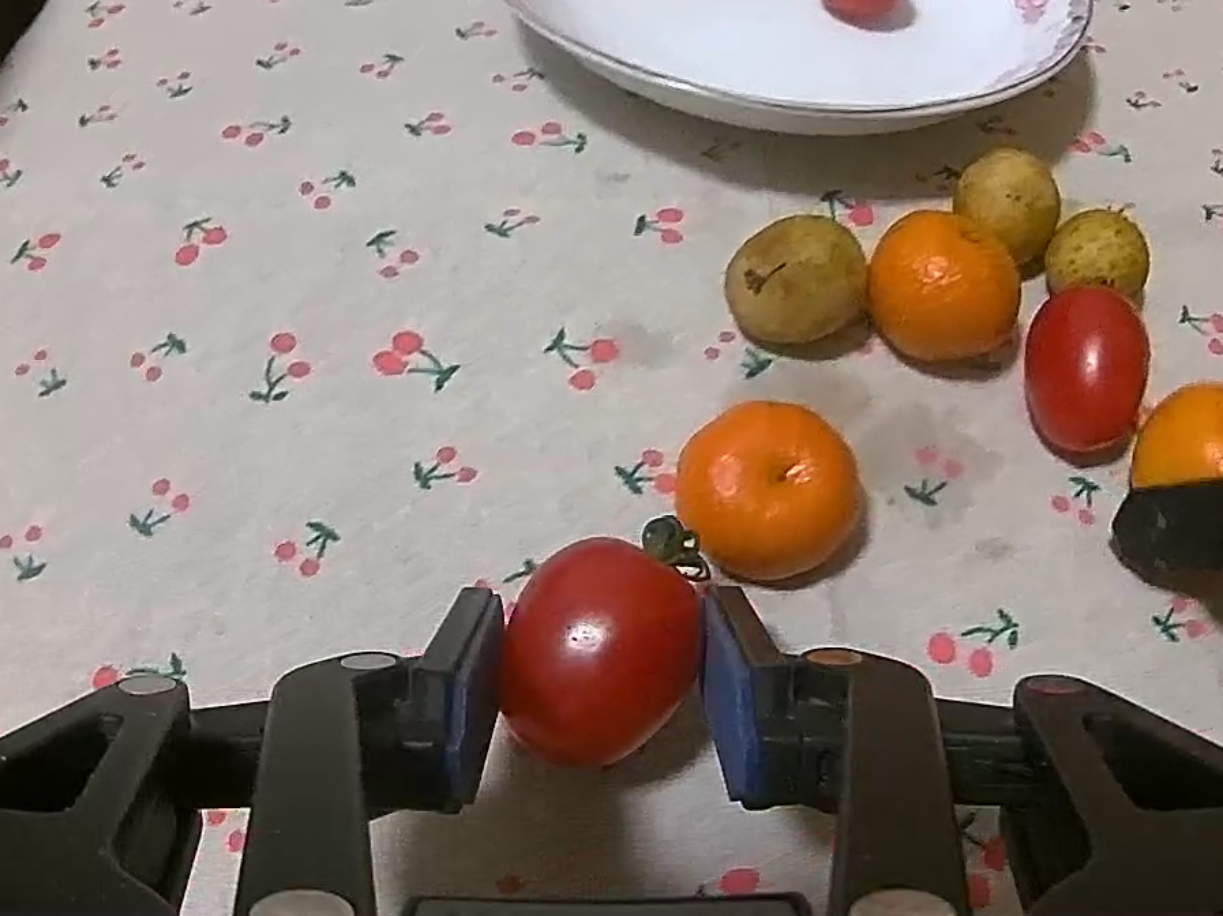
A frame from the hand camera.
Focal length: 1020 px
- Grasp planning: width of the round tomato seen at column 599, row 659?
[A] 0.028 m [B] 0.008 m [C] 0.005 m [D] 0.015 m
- A
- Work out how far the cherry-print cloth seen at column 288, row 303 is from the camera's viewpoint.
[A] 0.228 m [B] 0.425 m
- A
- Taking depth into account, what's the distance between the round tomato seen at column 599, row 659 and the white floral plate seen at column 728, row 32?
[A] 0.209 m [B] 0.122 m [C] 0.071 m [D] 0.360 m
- A
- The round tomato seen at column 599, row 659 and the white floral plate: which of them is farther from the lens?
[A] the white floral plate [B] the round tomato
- A
